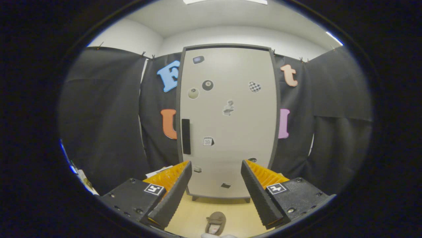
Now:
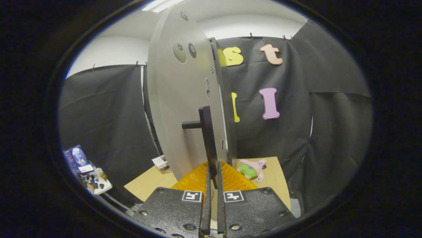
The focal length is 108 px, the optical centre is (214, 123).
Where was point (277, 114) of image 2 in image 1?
[287, 134]
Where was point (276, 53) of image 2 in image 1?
[293, 74]
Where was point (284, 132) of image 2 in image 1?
[288, 151]
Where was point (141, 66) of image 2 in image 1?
[146, 58]
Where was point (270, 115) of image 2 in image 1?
[282, 135]
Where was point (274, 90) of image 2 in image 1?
[287, 111]
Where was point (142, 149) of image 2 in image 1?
[132, 158]
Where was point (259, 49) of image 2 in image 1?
[279, 68]
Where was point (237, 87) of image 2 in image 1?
hidden
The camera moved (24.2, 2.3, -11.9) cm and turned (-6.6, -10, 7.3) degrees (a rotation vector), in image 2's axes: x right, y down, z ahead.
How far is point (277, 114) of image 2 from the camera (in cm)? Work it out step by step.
In image 1: (287, 134)
Lens distortion: too large to triangulate
Depth by eye ≈ 83.2 cm
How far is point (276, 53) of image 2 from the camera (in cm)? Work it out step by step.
In image 1: (293, 74)
Lens distortion: too large to triangulate
Depth by eye ≈ 66.9 cm
